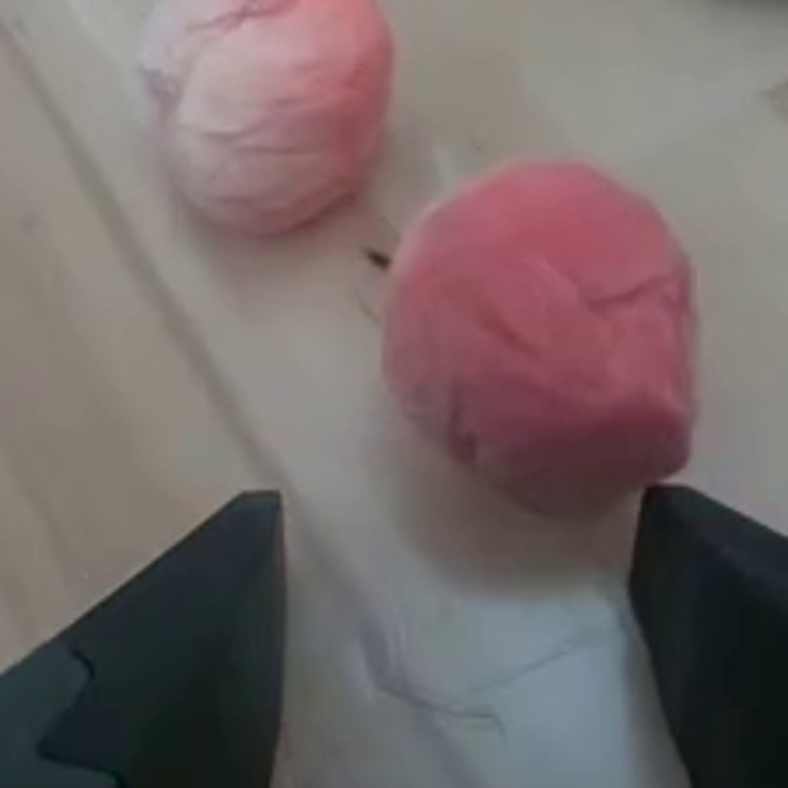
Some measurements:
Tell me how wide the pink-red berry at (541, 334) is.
2.8 centimeters

